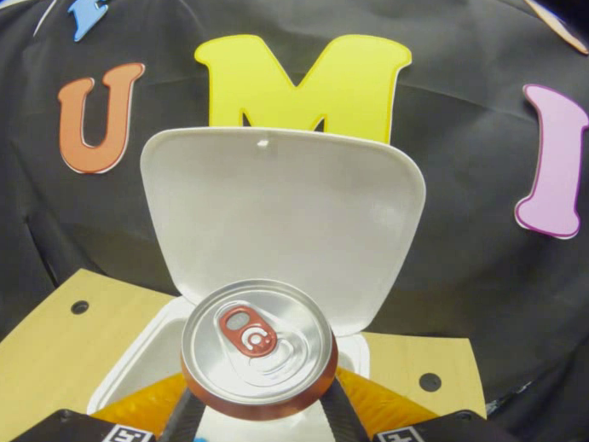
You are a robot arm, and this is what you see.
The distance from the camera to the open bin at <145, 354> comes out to 7.0 inches.
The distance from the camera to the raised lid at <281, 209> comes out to 6.6 inches.
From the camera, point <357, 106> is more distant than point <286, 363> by 10.8 inches.
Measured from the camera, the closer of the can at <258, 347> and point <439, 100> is the can at <258, 347>.
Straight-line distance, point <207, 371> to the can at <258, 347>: 0.9 inches.
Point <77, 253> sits 24.7 inches from the camera.
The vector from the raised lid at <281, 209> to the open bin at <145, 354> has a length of 7.0 inches.
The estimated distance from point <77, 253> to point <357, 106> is 33.3 inches.
